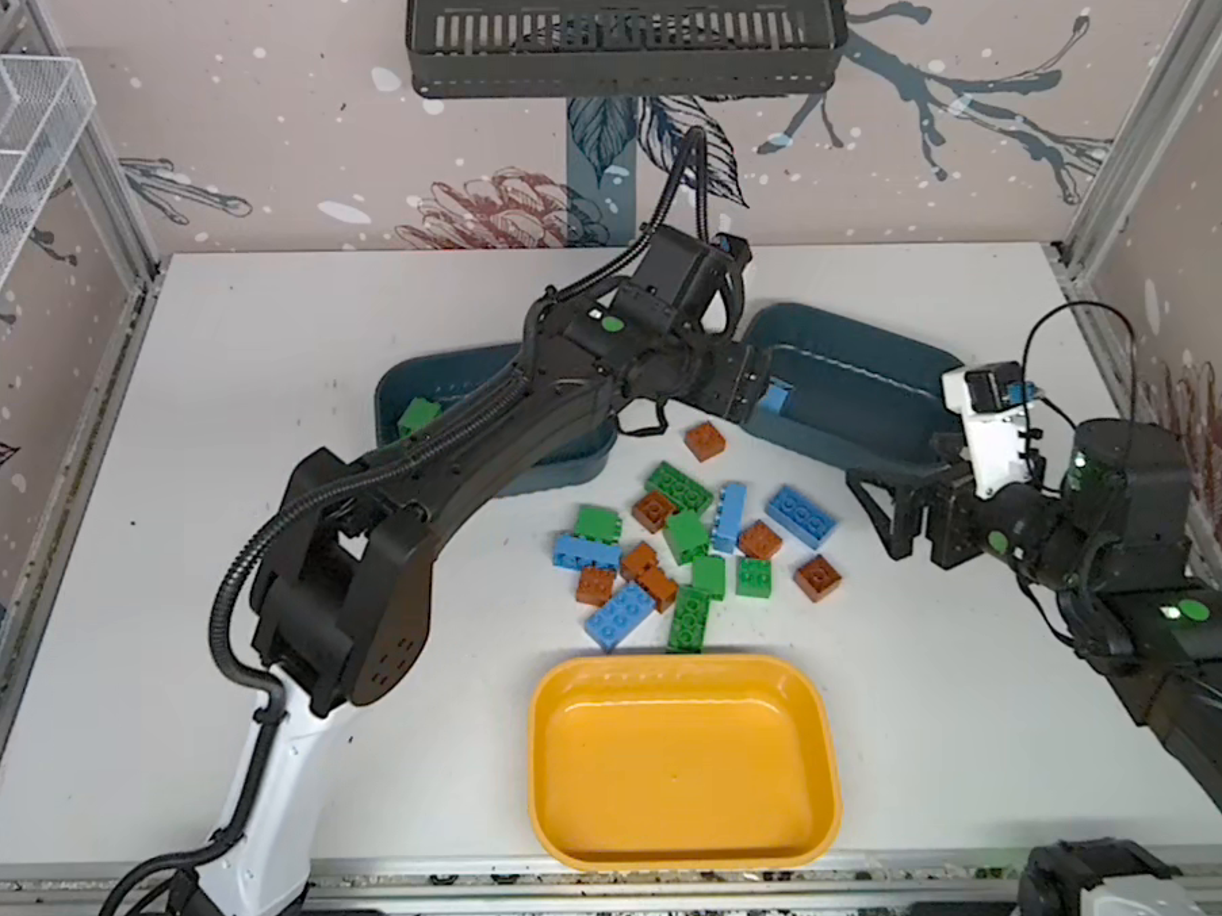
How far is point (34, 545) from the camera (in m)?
1.045
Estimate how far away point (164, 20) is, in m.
1.049
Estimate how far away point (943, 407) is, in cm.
72.1
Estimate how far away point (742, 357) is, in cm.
81.5
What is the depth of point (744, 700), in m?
0.873
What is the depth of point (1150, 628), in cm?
56.5
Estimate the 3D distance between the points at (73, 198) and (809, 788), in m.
1.008
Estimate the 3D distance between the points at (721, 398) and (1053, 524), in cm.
26.4
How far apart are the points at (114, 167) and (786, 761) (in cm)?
98.7
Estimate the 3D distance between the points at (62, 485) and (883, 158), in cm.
103.2
